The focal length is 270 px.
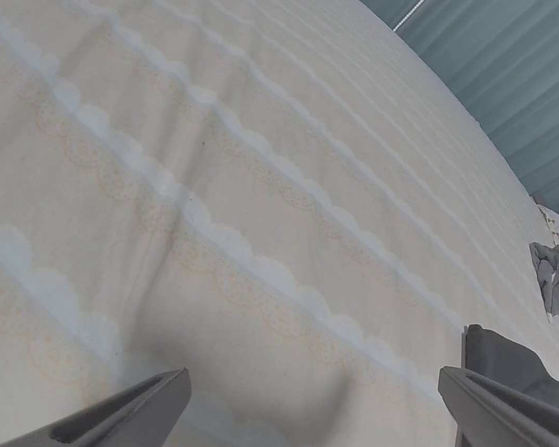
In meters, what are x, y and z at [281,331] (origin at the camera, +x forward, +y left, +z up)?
(0.132, 0.000, -0.055)

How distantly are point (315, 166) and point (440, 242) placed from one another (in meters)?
0.163

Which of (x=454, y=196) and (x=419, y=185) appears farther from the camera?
(x=454, y=196)

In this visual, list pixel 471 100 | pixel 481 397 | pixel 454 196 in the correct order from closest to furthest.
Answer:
1. pixel 481 397
2. pixel 454 196
3. pixel 471 100

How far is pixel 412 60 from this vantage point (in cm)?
80.4

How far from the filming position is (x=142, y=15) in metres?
0.199

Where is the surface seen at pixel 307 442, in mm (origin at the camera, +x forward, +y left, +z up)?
(106, -11, -105)

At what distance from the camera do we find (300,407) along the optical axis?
0.115 m

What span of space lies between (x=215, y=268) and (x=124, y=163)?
0.241ft

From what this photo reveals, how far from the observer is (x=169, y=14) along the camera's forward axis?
8.54 inches

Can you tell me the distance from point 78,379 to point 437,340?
23.3 cm

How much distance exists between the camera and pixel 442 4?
39.27 inches

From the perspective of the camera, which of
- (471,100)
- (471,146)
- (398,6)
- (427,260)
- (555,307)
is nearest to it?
(427,260)

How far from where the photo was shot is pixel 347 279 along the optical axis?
0.171 meters

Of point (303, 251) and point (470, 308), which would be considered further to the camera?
point (470, 308)

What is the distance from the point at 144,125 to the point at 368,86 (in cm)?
33.5

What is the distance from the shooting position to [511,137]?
1.200 m

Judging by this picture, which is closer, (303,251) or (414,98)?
(303,251)

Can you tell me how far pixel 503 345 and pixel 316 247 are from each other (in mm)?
240

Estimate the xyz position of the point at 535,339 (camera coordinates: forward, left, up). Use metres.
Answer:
(0.306, -0.422, -0.189)

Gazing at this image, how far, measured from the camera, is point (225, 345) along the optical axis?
0.379ft

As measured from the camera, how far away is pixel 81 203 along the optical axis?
11.4cm

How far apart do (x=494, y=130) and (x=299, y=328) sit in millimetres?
1745
